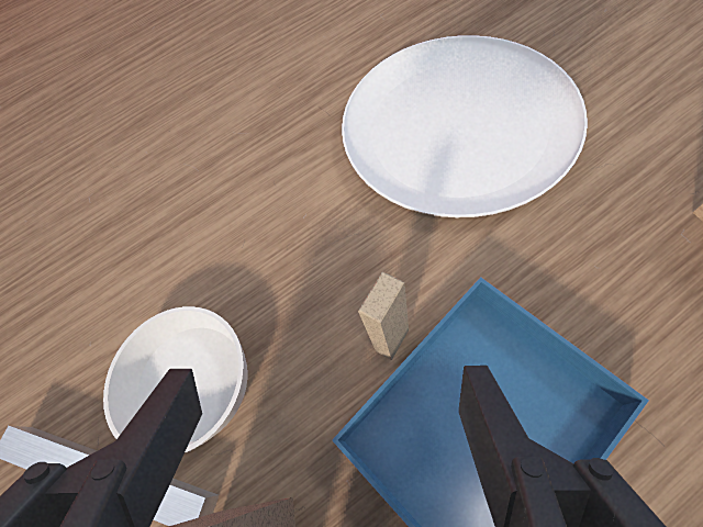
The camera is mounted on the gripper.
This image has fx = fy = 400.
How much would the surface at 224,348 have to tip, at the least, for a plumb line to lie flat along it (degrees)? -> 90°
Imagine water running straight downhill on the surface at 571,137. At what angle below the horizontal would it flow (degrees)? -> 25°
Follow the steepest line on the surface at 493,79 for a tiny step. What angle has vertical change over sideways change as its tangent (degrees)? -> 0°
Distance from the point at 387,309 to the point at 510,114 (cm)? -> 25.8 cm
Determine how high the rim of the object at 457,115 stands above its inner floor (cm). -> 1.2 cm
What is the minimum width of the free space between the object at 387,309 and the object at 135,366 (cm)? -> 9.1 cm
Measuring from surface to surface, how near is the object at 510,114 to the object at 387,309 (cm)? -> 9.0 cm
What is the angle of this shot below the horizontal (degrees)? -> 63°
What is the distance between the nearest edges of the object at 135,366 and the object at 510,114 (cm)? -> 16.0 cm
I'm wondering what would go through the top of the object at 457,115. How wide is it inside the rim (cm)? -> 20.8 cm
